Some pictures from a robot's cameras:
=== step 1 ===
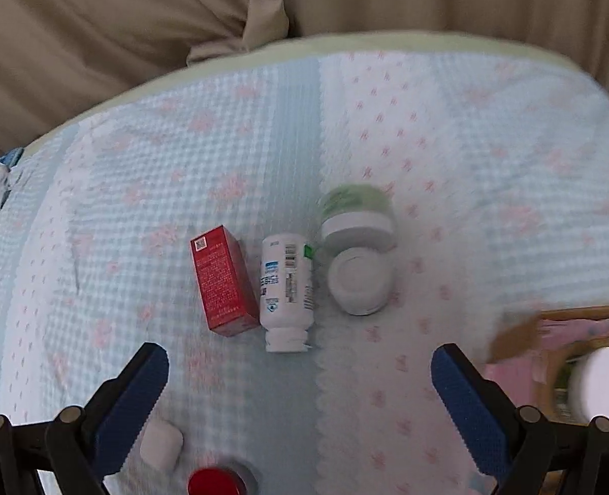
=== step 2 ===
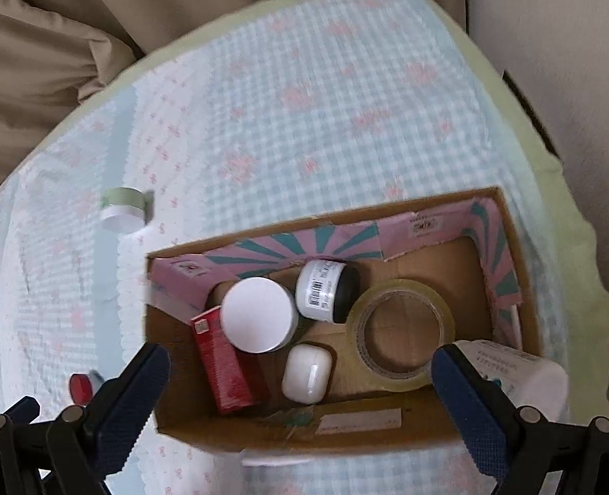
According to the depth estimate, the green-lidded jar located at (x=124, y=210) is 36.0 cm from the camera.
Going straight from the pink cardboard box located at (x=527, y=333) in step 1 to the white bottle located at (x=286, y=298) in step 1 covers 19.1 cm.
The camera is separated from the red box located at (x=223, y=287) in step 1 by 28.0 cm.
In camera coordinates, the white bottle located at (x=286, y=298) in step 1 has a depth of 26.0 cm.
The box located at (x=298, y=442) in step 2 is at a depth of 19.0 cm.
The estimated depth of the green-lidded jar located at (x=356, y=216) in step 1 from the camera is 25.2 cm.
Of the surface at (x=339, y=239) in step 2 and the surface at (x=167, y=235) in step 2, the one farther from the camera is the surface at (x=167, y=235) in step 2.
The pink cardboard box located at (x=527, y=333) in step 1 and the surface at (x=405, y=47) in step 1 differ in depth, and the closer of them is the pink cardboard box located at (x=527, y=333) in step 1.
